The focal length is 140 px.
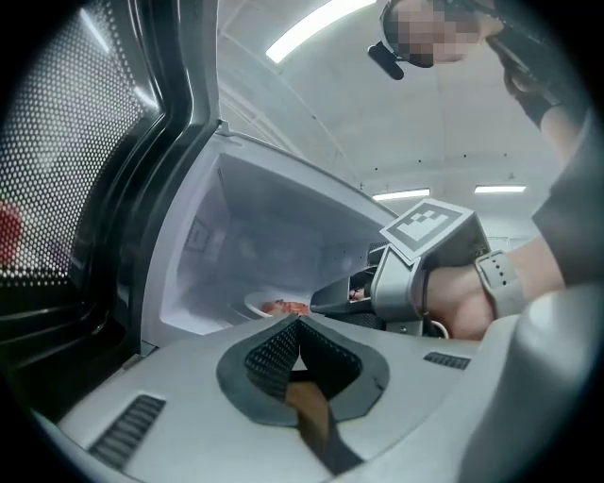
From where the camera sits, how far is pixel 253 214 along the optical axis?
32.4 centimetres

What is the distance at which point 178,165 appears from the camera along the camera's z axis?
8.4 cm

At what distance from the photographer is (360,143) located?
243.8cm

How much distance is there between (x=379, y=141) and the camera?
2258 millimetres

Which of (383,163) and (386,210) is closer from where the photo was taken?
(386,210)

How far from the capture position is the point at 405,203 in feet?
10.093

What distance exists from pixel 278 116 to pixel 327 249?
2565 mm

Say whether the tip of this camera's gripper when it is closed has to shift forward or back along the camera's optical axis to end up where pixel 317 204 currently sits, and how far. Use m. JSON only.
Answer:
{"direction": "forward", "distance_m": 0.072}

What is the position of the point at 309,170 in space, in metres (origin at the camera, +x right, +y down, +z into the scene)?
(0.008, -0.083, 0.156)

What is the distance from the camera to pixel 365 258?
10.20 inches

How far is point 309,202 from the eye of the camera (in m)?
0.184

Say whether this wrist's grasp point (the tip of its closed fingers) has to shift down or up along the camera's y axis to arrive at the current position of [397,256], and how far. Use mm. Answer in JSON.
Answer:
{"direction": "up", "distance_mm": 42}

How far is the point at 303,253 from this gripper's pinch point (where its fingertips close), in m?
0.300

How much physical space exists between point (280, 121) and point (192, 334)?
109.68 inches

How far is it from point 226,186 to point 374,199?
0.214 m

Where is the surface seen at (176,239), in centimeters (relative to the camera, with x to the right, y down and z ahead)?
(-11.0, -0.2, 10.1)

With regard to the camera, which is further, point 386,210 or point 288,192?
point 386,210

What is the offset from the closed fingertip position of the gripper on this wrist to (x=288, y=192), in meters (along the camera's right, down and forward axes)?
(-0.025, -0.114, 0.063)

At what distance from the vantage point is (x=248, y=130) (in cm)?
178.5

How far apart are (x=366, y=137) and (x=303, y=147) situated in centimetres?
126.1

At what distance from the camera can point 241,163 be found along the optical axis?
135 mm

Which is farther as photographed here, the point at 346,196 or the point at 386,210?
the point at 386,210

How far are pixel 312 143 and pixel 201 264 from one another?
2854 millimetres

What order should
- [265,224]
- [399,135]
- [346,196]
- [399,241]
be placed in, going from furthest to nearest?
[399,135]
[265,224]
[346,196]
[399,241]

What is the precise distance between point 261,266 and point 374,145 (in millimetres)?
3254

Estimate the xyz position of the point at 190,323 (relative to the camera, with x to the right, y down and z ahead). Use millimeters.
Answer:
(-105, 77, 103)

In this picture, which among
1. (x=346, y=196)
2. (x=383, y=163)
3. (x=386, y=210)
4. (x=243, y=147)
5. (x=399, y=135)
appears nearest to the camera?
(x=243, y=147)
